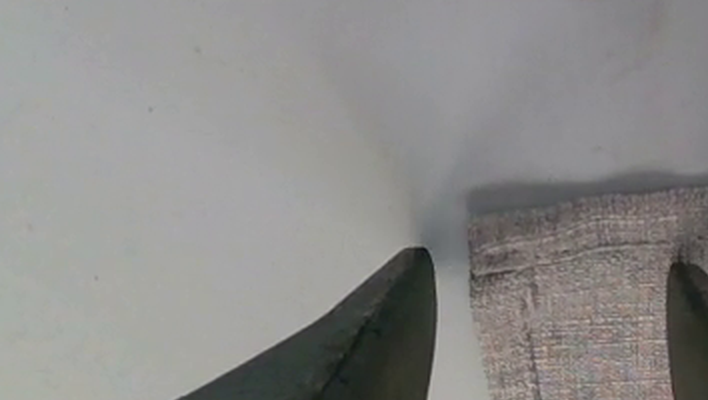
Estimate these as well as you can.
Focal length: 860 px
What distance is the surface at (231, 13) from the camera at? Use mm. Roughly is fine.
That's 135 mm.

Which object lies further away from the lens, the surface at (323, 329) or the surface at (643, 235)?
That's the surface at (643, 235).

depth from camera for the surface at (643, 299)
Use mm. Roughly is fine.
Around 150 mm.

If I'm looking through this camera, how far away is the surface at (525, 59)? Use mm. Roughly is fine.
That's 128 mm.

